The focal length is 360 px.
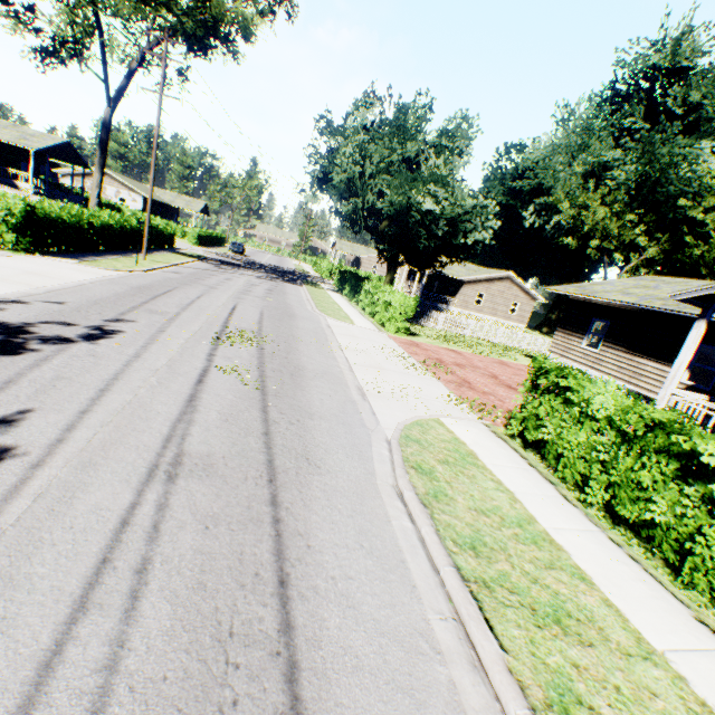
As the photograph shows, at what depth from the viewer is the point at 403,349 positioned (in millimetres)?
16266

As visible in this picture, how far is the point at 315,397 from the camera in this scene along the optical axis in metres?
8.18

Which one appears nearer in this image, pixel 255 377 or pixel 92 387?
pixel 92 387

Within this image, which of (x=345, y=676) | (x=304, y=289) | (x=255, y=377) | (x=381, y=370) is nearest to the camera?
(x=345, y=676)

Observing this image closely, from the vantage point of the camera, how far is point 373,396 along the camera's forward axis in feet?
30.1

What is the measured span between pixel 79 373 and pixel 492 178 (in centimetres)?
6818

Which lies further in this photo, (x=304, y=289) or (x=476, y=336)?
(x=304, y=289)

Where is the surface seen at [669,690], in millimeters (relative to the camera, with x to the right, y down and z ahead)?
(2934, 3134, 3359)

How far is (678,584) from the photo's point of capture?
200 inches

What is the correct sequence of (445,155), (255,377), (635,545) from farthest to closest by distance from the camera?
1. (445,155)
2. (255,377)
3. (635,545)

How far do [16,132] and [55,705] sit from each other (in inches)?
2129

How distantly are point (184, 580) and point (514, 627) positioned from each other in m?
3.25

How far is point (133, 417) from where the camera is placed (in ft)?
18.3

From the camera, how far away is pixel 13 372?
5895mm

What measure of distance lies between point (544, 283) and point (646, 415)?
232 feet

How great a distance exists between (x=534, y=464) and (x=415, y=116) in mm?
23935

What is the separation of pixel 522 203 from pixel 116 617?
60420mm

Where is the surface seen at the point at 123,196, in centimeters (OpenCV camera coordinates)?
(-3363, -2320, 5138)

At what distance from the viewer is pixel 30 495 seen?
12.3 ft

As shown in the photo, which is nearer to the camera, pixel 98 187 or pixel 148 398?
pixel 148 398

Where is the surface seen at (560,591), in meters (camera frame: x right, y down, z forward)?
(2.39, 2.76, 4.22)

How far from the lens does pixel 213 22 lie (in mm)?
23797

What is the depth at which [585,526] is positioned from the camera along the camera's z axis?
5727 millimetres
